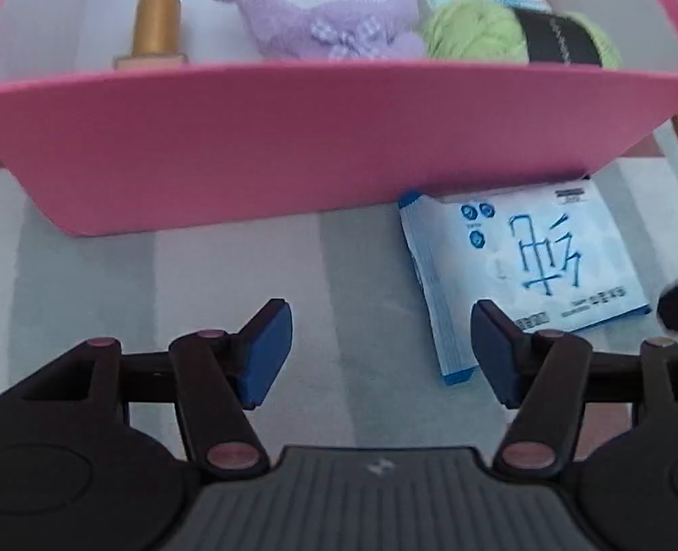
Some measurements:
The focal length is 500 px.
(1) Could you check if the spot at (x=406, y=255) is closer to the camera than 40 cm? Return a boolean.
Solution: true
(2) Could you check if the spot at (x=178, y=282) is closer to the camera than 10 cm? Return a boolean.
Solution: false
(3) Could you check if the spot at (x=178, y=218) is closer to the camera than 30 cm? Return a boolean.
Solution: true
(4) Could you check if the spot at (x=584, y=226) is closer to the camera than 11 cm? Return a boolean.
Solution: false
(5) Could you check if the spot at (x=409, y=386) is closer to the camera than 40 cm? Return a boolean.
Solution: true
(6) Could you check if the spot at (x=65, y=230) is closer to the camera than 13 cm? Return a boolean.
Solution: false
